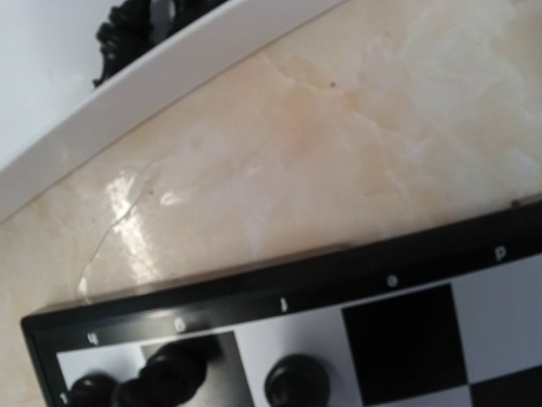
- Please verify whether the lens is less than 20 centimetres from point x=234, y=75. (Y/N)
- Y.
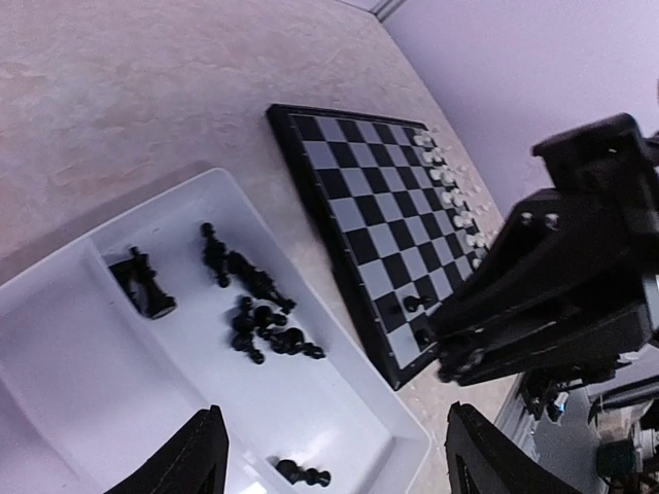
- Please verify whether the lens is less than 40 centimetres from point x=148, y=289. (Y/N)
- Y.
